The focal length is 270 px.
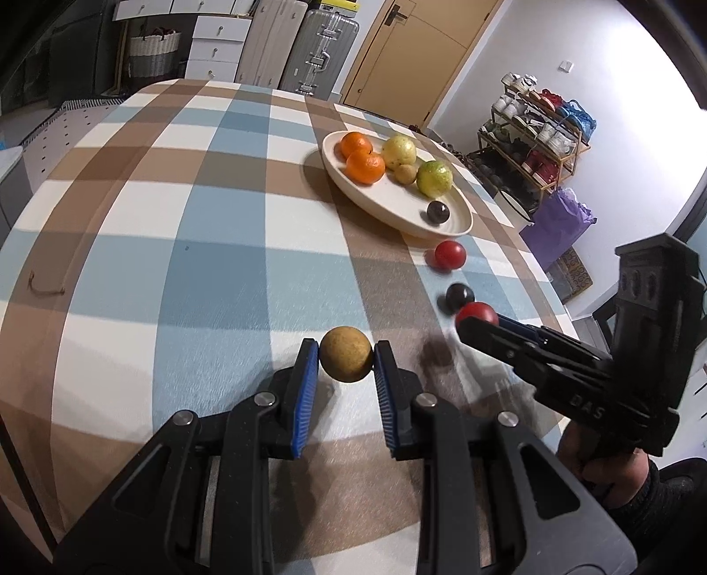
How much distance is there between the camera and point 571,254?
1311 mm

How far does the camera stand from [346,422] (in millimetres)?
148

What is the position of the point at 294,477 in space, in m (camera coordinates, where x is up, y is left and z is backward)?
(-0.108, 0.028, -0.115)

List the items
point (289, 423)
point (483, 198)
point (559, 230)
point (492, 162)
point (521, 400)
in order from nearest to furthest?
point (289, 423), point (521, 400), point (483, 198), point (559, 230), point (492, 162)

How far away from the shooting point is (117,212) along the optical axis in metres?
0.17

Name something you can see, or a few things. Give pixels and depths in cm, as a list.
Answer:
- round brown fruit (346, 360): 11.8 cm
- shoe rack (534, 146): 139.2 cm
- purple bag (561, 220): 118.0 cm
- round table (177, 273): 16.2 cm

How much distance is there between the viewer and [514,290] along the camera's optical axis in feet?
1.09

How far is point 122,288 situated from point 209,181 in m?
0.14

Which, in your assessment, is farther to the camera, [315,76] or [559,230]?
[315,76]

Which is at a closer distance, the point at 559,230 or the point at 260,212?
the point at 260,212

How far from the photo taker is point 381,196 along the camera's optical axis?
12.72 inches

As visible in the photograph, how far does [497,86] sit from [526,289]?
2.77m

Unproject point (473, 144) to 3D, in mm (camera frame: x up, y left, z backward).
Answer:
(1338, -1283, -2294)

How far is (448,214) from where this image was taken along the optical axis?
0.32 metres

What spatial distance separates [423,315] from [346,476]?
5.85 inches

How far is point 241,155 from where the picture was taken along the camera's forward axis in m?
0.28

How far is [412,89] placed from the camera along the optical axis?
2470 mm

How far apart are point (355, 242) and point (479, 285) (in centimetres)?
16.3
